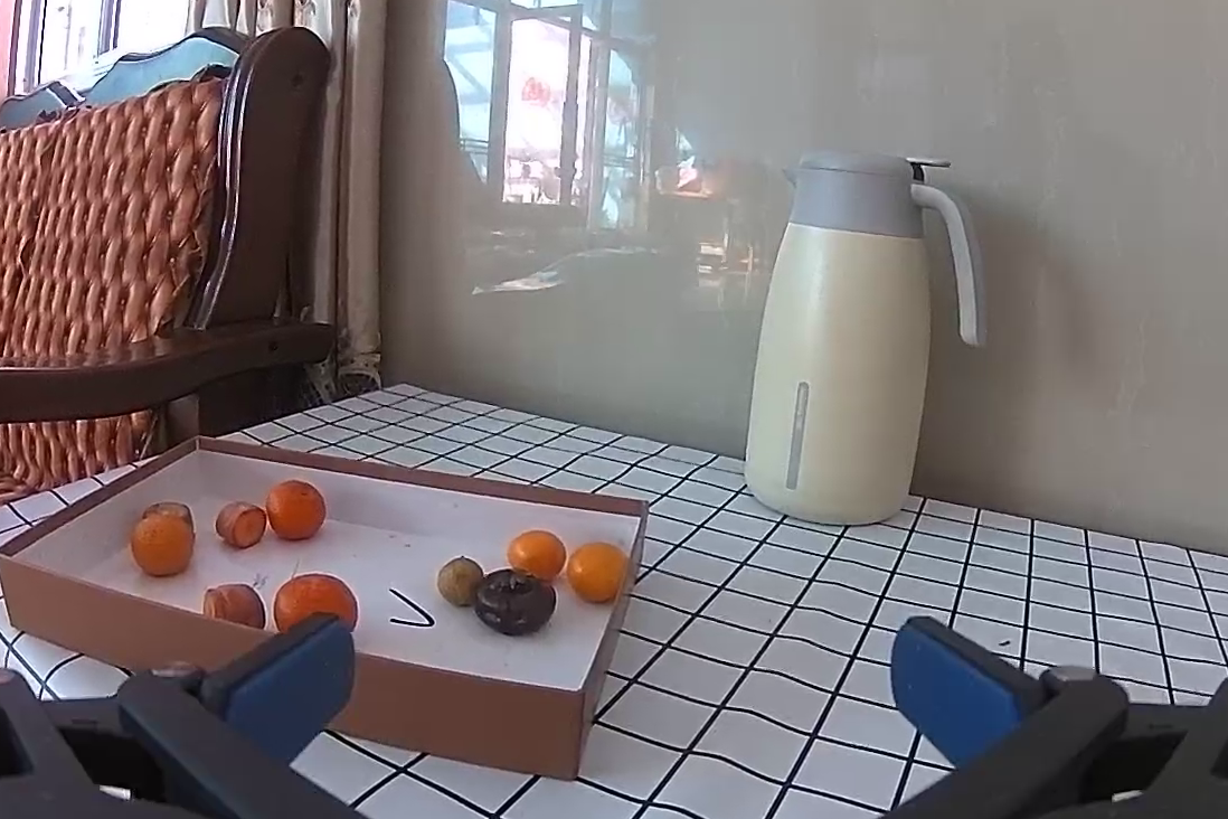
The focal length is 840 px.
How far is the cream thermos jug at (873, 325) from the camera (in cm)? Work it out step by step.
True size ≈ 27.6 cm
Opposite edges: (839, 522), (902, 158)
Size in pixels = √((902 − 839)² + (522 − 158)²) = 369 px
Distance from the camera = focal length × true size / size in pixels = 840 × 27.6 / 369 = 62.8 cm
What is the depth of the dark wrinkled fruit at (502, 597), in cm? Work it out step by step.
True size ≈ 4.3 cm
Opposite edges: (478, 585), (548, 620)
Size in pixels = √((548 − 478)² + (620 − 585)²) = 78 px
Distance from the camera = focal length × true size / size in pixels = 840 × 4.3 / 78 = 46.3 cm
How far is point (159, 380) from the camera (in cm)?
70.5
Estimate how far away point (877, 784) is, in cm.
33.9
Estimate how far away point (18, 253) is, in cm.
103.8
